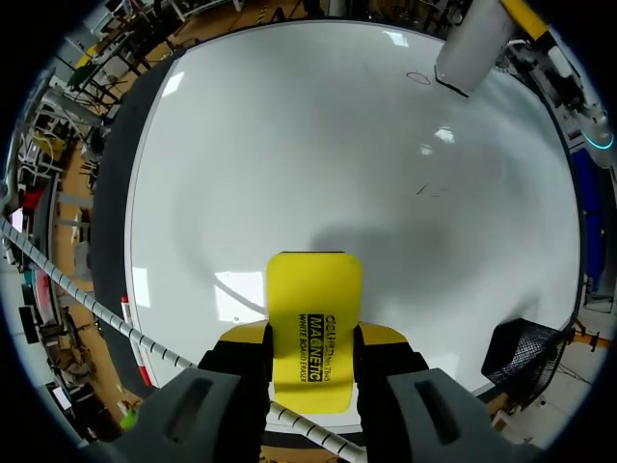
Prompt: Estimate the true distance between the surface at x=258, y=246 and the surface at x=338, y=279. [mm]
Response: 98mm

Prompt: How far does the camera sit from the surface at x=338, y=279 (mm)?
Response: 93mm

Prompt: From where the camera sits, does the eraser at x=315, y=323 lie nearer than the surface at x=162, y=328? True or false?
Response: True

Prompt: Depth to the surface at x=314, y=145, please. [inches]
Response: 6.9in

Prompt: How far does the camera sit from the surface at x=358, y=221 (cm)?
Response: 16.8cm

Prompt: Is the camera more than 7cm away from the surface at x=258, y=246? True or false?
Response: True

